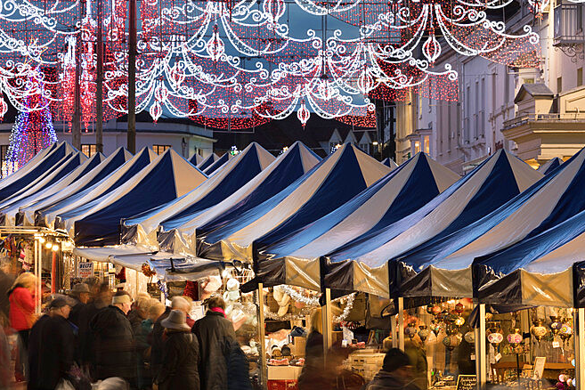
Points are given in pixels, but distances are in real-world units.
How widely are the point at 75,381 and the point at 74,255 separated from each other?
15.1 meters

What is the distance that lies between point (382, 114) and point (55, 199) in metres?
53.9

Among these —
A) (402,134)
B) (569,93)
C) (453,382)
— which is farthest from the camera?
(402,134)

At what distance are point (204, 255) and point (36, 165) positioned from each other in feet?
70.8

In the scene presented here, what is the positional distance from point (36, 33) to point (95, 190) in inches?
280

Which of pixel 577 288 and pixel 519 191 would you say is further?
pixel 519 191

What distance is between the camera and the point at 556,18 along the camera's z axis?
3683 centimetres

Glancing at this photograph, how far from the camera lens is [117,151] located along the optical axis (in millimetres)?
28053

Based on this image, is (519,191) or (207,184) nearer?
(519,191)

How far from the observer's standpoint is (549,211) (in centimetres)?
1187

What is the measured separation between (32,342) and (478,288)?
5514 mm

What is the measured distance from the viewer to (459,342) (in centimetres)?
1597

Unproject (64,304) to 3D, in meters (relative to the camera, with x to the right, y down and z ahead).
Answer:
(-2.54, 1.22, 13.47)

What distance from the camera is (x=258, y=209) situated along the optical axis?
53.6 ft

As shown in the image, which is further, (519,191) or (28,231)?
(28,231)

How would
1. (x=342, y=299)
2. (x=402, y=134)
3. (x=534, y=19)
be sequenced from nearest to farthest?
(x=342, y=299), (x=534, y=19), (x=402, y=134)

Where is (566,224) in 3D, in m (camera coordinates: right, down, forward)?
(2.44, 0.27, 10.69)

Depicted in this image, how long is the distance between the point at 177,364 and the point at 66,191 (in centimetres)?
1355

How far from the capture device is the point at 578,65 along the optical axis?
36849 mm

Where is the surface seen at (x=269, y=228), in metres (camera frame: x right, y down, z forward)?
(-0.29, 0.42, 15.14)

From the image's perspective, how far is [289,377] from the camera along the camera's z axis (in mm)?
13973

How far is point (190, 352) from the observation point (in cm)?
1260

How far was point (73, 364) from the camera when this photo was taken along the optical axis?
1264 centimetres
